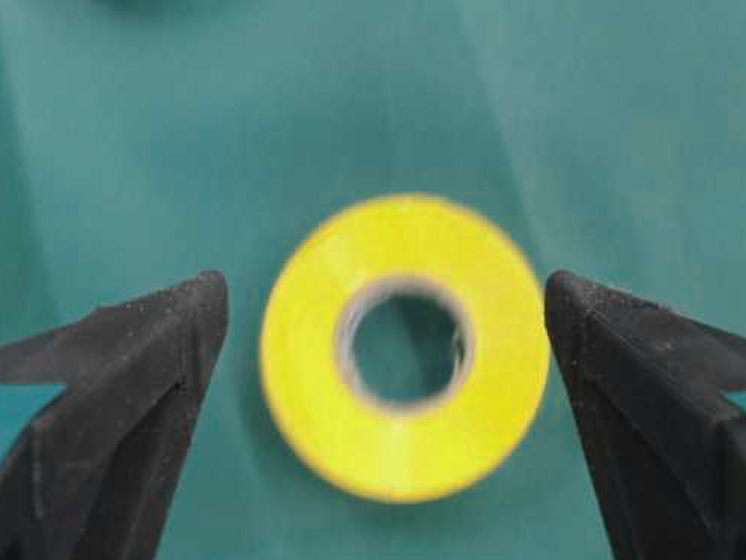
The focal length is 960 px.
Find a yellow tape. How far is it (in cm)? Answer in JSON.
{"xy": [388, 452], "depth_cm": 24.1}
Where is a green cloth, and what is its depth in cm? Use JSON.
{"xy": [615, 79], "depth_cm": 26.9}
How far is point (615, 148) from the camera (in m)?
0.266
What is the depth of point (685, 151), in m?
0.263
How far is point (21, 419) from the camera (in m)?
0.096
